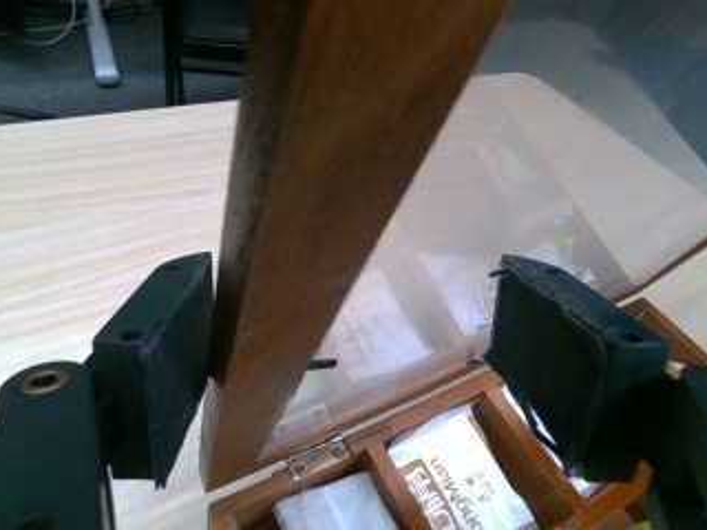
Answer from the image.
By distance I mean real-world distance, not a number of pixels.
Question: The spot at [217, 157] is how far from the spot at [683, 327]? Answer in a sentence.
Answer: The spot at [683, 327] and the spot at [217, 157] sit about 14.4 in from each other.

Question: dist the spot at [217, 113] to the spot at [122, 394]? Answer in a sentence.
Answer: In the real scene, the spot at [217, 113] and the spot at [122, 394] are separated by 15.1 in, point to point.

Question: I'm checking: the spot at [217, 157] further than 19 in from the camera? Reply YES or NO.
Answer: NO.

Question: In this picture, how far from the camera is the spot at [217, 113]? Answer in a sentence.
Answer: The estimated depth of the spot at [217, 113] from the camera is 16.1 in.

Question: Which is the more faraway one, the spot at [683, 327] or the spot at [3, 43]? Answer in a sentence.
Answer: Ranking the spot at [683, 327] and the spot at [3, 43] by depth, the farther comes out as the spot at [3, 43].

